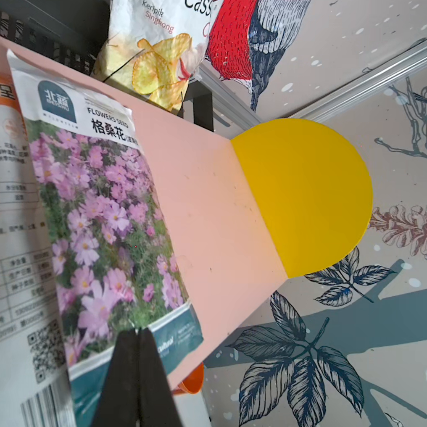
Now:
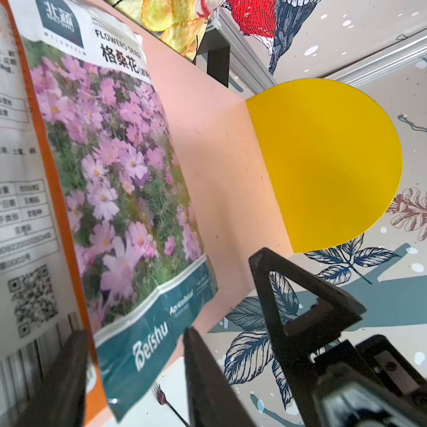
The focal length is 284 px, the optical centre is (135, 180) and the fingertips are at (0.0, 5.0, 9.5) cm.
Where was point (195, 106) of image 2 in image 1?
[182, 154]
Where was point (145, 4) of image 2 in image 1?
[134, 73]
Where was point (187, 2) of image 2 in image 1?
[169, 70]
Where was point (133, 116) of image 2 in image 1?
[118, 177]
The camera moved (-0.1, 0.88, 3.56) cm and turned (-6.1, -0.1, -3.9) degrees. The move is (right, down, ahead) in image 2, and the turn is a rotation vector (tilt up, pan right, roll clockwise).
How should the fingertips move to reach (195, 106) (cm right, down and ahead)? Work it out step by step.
In image 1: (182, 154)
Lens distortion: small, but non-square pixels can throw off triangulation
Depth ≈ 24.8 cm
Right of the camera ≈ 5.3 cm
Down from the camera ≈ -6.0 cm
Offset = (right, down, depth) - fingertips = (5.3, -6.0, 24.8) - (0.0, 5.0, 9.5) = (5.3, -11.0, 15.3) cm
If I closed now, would that point be between the fingertips? no
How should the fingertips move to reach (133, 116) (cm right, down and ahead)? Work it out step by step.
In image 1: (118, 177)
Lens distortion: small, but non-square pixels can throw off triangulation
Depth ≈ 15.3 cm
Right of the camera ≈ -0.1 cm
Down from the camera ≈ -3.2 cm
Offset = (right, down, depth) - fingertips = (-0.1, -3.2, 15.3) - (0.0, 5.0, 9.5) = (-0.1, -8.2, 5.8) cm
If I closed now, would that point be between the fingertips? no
